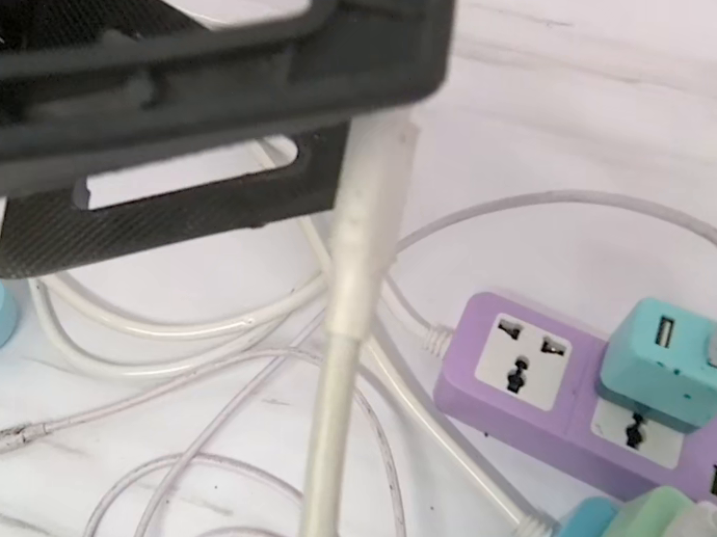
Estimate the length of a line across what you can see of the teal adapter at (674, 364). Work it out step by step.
Physical size ~ 4.1 cm
Edge pixels: (652, 416), (697, 315)
Apparent size = sqrt((697 - 652)**2 + (416 - 315)**2) = 111 px
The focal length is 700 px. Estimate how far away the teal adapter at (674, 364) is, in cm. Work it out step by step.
Depth = focal length * physical size / apparent size = 700 * 4.1 / 111 = 25.9 cm
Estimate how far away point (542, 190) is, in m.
0.39
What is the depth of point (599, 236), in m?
0.37
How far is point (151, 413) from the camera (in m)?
0.33
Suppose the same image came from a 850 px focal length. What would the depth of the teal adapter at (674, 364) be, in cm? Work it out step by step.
Depth = focal length * physical size / apparent size = 850 * 4.1 / 111 = 31.4 cm
